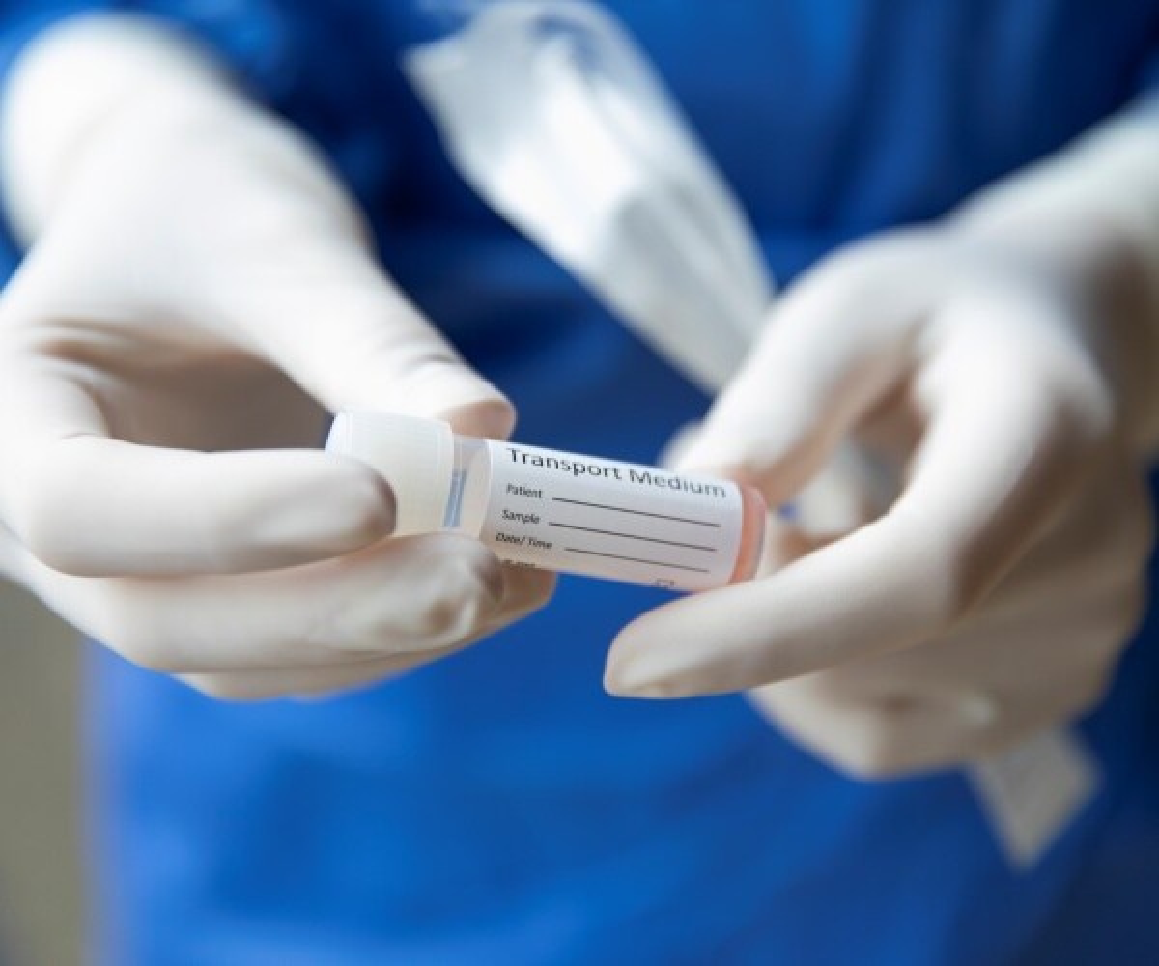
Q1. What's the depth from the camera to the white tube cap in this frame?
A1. Approximately 31.6cm.

